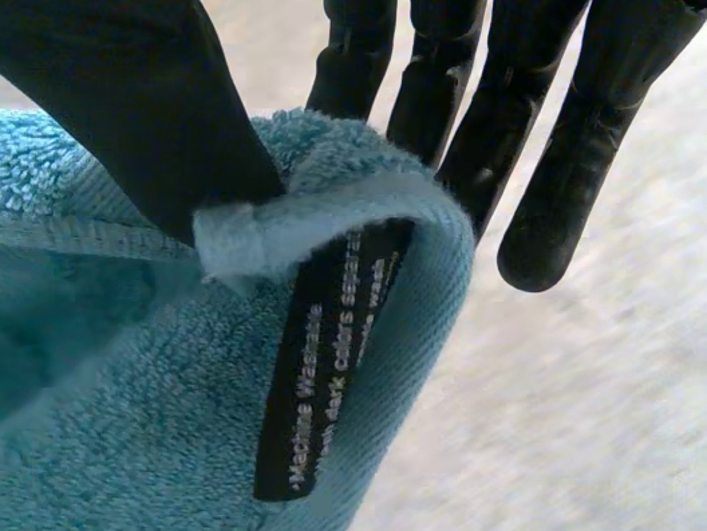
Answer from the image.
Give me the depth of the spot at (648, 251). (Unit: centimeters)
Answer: That's 61.8 centimeters.
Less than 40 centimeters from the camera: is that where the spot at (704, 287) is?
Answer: No
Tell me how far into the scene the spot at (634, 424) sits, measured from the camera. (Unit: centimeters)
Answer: About 58.4 centimeters from the camera.
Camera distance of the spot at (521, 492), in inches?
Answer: I'd estimate 23.2 inches.
